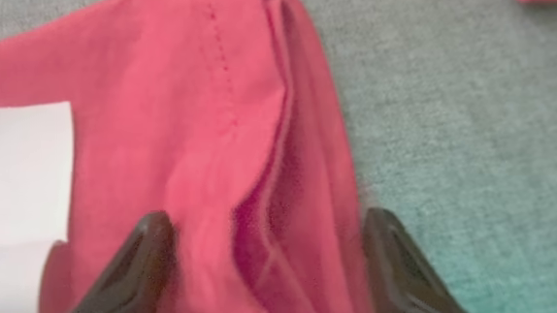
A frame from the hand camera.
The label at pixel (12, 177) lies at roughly 11.0 cm from the camera.
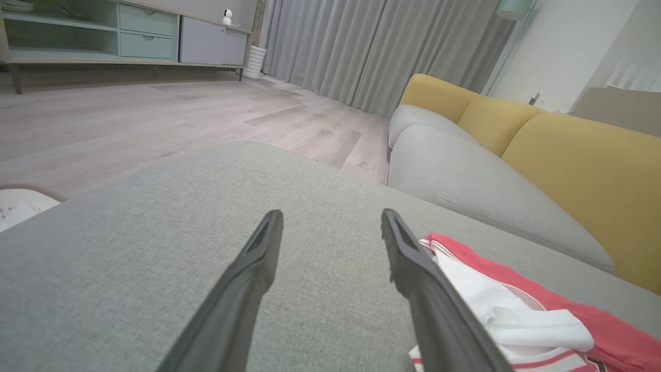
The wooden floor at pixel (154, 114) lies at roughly 133.4 cm from the camera.
